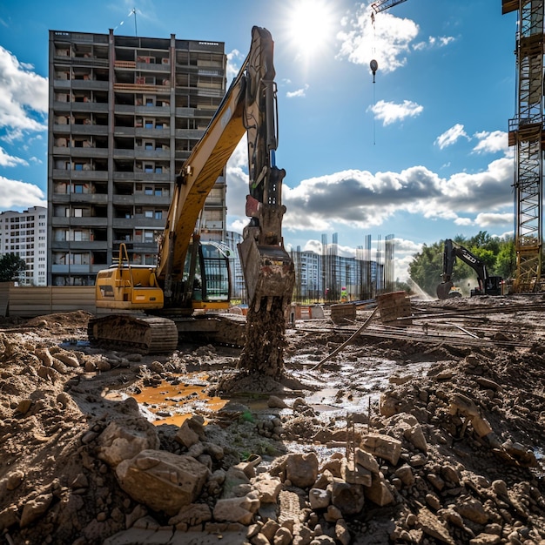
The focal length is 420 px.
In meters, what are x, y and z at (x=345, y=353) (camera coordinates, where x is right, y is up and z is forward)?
(1.62, -1.81, 9.25)

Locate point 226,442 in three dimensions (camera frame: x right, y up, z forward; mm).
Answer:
(-413, -1540, 3760)

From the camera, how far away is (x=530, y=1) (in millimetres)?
28719

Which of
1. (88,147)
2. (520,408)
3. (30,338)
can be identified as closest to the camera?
(520,408)

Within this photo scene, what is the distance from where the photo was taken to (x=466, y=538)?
2.60 meters

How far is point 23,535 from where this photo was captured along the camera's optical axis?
257 cm

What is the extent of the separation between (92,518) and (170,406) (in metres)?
2.97

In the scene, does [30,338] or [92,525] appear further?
[30,338]

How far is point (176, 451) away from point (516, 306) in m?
14.2

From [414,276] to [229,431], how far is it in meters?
75.6

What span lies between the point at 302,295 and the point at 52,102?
28.8 m

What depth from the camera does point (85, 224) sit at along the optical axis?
3738cm

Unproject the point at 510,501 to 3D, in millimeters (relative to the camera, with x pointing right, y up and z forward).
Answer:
(1691, -1623, 2951)

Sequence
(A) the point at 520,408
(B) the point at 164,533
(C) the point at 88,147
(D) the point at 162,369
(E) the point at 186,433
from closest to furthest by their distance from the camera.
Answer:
(B) the point at 164,533 < (E) the point at 186,433 < (A) the point at 520,408 < (D) the point at 162,369 < (C) the point at 88,147

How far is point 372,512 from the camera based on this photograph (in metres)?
2.74

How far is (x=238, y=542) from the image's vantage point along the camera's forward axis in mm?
2412

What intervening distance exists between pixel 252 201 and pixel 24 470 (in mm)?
4389

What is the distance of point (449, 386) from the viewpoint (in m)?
4.51

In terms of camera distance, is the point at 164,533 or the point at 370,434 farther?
the point at 370,434

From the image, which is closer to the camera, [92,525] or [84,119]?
[92,525]

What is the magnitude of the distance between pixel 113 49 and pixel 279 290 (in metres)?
42.1

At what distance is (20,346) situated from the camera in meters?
6.46

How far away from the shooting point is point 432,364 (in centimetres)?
755
